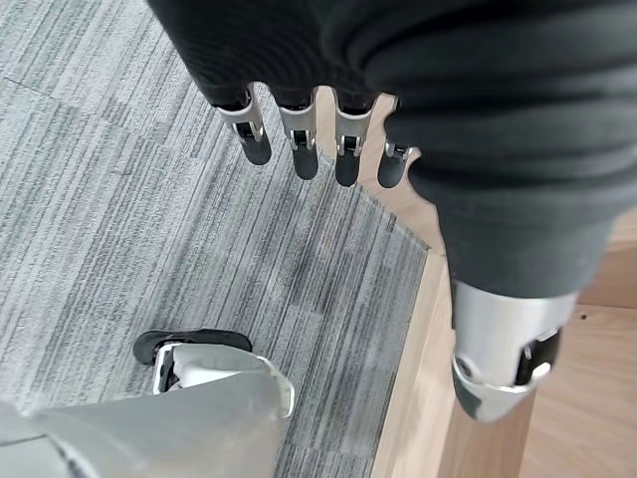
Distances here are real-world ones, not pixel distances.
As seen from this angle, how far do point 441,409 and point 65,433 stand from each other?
678 mm

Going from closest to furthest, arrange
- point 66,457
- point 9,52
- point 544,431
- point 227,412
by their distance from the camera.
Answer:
point 66,457 < point 227,412 < point 9,52 < point 544,431

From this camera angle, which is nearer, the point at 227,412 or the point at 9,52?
the point at 227,412

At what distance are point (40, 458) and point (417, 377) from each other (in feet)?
2.05

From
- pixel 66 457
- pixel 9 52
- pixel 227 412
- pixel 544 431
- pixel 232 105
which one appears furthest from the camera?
pixel 544 431

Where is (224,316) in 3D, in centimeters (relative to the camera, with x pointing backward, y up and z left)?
(-55.3, -10.6, 18.0)

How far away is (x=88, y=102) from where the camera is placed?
489 millimetres

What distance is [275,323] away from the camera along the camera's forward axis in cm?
58.4

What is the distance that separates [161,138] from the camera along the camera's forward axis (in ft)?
1.72

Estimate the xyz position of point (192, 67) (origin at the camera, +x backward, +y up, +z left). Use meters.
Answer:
(-0.087, 0.053, 0.037)

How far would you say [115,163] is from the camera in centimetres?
50.1

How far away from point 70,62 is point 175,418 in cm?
60.3

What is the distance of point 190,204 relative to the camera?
538mm

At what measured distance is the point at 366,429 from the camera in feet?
2.13

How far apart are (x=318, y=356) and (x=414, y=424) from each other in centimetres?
23.6

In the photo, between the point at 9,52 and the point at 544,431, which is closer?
the point at 9,52

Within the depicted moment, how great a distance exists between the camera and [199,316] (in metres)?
0.54

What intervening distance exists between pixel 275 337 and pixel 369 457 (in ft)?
1.09

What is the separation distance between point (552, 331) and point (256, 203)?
0.55 metres

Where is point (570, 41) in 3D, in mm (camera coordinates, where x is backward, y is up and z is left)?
(-40, 28, -32)

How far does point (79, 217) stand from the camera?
0.48 meters

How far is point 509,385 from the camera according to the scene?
77 mm
